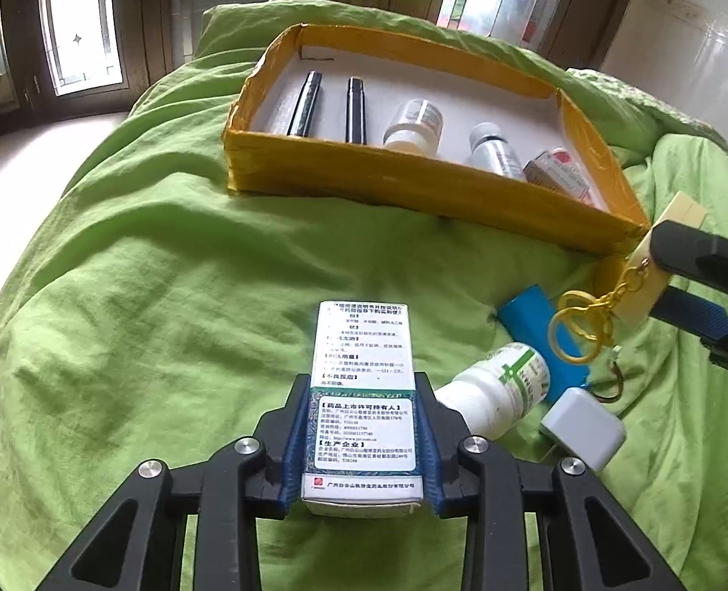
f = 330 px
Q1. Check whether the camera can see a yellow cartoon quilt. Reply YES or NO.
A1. NO

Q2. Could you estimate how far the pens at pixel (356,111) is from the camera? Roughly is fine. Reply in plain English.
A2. Close to 9 inches.

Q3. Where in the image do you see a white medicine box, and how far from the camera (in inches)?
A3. (363,385), 4 inches

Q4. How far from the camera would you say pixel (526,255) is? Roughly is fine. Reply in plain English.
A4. About 8 inches from the camera.

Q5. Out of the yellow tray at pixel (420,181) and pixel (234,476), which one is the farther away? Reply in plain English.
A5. My answer is the yellow tray at pixel (420,181).

